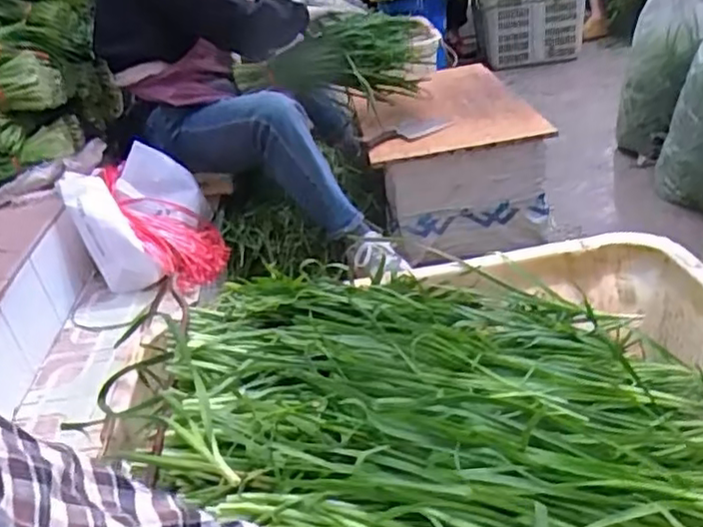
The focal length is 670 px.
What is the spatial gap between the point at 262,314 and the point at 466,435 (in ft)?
0.93

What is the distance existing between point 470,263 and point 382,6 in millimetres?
2125

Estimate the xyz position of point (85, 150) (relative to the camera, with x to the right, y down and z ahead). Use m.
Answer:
(-0.669, -0.285, 1.688)

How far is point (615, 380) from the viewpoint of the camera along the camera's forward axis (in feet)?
2.27

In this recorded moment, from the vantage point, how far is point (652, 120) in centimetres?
165.3

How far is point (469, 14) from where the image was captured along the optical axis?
2612 millimetres

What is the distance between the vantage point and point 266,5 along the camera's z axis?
1.59 metres

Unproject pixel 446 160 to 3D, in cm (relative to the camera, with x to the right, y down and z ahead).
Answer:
(19.9, -21.5, 139.9)

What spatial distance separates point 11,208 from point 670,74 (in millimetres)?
1480

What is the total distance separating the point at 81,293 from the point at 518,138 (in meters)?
0.94

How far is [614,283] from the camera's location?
2.739ft

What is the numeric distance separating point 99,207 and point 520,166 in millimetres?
855

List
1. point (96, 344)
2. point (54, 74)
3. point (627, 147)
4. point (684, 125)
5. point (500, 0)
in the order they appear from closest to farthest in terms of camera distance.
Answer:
point (96, 344), point (684, 125), point (54, 74), point (627, 147), point (500, 0)

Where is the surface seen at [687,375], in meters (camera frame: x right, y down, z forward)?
(0.349, 0.117, 0.698)

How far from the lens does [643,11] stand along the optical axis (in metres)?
1.60

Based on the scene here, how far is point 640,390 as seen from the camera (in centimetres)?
68.2

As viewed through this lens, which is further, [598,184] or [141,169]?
[598,184]

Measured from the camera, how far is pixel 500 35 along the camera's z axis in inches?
96.11

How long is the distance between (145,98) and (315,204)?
1.715 ft

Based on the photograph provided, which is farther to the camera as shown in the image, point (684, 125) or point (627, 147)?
point (627, 147)

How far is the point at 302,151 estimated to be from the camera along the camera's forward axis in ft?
4.57

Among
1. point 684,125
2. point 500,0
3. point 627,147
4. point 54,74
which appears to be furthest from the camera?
point 500,0

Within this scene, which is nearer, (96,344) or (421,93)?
(96,344)
